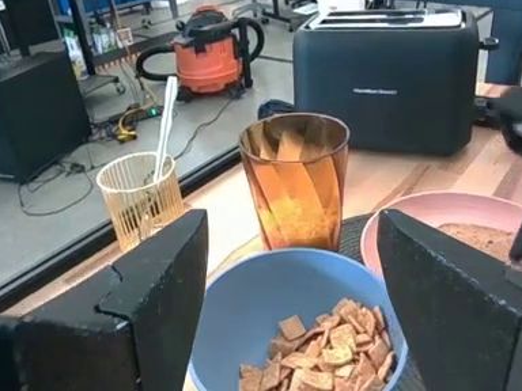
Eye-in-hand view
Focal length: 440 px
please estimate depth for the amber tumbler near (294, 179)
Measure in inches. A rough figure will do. 13
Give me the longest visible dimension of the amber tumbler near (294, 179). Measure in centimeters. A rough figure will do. 12
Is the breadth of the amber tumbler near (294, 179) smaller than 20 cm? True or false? true
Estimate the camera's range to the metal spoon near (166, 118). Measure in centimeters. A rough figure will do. 48
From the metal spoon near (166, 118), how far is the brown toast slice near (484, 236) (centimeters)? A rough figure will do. 35
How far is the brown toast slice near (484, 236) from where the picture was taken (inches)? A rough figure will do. 18
